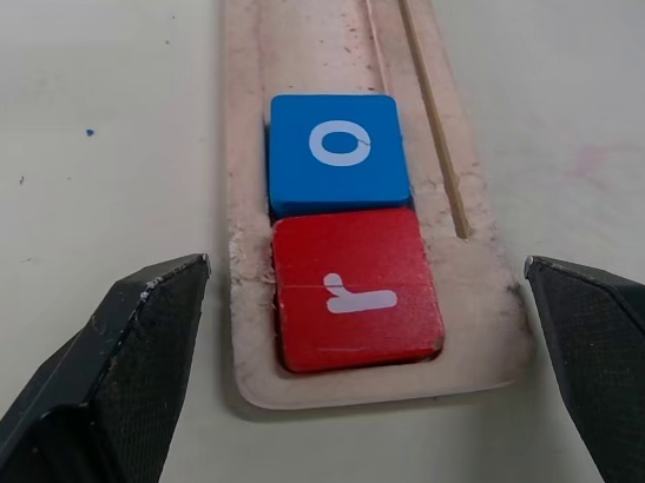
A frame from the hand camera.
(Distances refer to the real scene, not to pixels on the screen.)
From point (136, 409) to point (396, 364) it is 47mm.
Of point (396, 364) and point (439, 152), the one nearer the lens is point (396, 364).
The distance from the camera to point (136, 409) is 67mm.
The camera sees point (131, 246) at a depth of 105mm.
